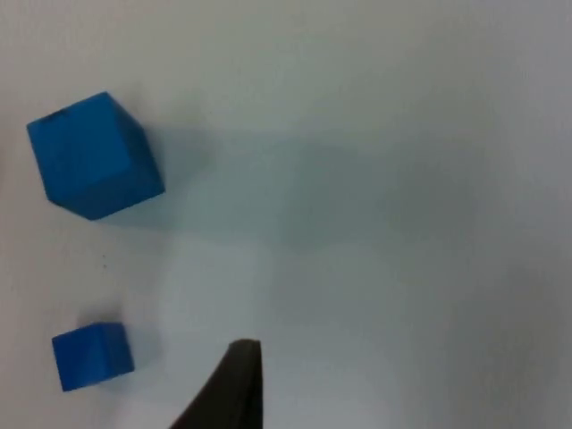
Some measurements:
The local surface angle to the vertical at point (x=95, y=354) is 86°.
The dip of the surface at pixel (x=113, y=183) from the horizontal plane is 89°.
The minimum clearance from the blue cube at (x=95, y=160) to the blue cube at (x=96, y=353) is 62 mm.
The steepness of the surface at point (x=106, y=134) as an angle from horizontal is 0°.
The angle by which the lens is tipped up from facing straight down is 17°.
